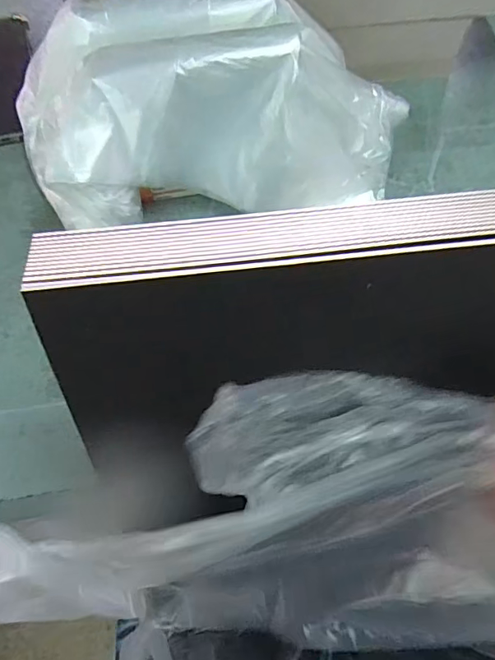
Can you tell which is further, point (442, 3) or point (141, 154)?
point (442, 3)

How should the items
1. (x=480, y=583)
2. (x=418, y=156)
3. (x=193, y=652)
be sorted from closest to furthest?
1. (x=480, y=583)
2. (x=193, y=652)
3. (x=418, y=156)

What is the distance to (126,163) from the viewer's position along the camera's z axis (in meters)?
0.390

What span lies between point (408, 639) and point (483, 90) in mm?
516

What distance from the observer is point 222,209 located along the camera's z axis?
45.0 cm

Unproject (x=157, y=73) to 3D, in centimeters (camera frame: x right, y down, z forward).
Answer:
(-6.6, -18.5, 36.2)

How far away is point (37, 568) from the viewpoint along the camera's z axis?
298 millimetres

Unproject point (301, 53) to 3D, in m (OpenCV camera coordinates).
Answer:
(0.039, -0.203, 0.374)

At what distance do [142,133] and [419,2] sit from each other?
0.317 meters

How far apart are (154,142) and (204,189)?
54 millimetres

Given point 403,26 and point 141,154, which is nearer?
point 141,154

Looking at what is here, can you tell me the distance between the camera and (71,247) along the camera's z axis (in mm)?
215

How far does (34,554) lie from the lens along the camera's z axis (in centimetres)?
29.9

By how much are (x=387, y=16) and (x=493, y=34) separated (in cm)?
14.7

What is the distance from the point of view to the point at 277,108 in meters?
0.390

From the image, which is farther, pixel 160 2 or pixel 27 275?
pixel 160 2

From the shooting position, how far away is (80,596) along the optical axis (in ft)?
1.060

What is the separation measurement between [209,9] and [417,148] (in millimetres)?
226

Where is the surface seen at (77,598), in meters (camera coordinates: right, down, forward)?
(-0.117, 0.184, 0.319)

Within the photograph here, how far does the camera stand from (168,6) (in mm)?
387

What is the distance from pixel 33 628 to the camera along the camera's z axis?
101.6 cm

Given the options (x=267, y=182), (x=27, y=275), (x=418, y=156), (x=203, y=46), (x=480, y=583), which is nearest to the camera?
(x=27, y=275)

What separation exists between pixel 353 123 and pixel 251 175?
0.093m
